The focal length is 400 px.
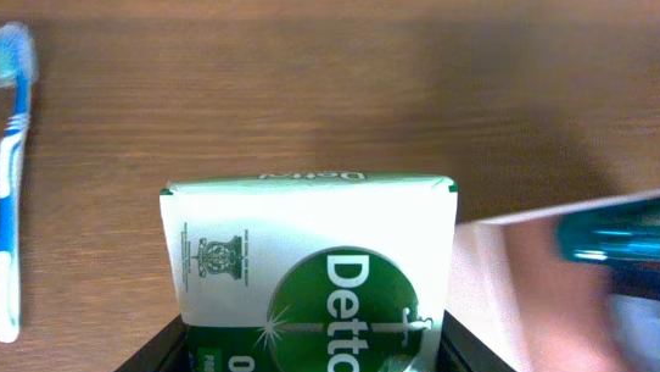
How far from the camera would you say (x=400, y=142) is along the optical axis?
28.6cm

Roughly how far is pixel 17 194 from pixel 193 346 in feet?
0.737

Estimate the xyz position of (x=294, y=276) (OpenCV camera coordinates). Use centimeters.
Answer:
(-0.6, 1.6, 7.0)

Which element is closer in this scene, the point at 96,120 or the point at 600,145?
the point at 96,120

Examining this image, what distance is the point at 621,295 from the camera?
0.275m

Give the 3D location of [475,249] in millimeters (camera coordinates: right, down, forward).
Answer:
(101, 44, 280)

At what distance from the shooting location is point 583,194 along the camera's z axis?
0.306m

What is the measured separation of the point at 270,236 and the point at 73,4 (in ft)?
0.943

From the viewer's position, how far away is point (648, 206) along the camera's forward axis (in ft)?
0.775

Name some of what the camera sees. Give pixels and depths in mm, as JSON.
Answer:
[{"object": "toothbrush", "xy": [9, 181], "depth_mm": 223}, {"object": "Dettol soap box", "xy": [309, 265], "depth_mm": 70}]

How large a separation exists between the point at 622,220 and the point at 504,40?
16.2cm

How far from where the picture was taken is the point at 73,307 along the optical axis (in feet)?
0.744

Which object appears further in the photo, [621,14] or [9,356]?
[621,14]

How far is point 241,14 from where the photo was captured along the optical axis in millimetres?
283

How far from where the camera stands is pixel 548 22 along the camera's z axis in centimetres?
33.2

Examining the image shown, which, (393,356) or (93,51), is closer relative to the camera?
(393,356)

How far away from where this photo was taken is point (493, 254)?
0.282 meters

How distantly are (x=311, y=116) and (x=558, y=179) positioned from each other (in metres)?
0.194
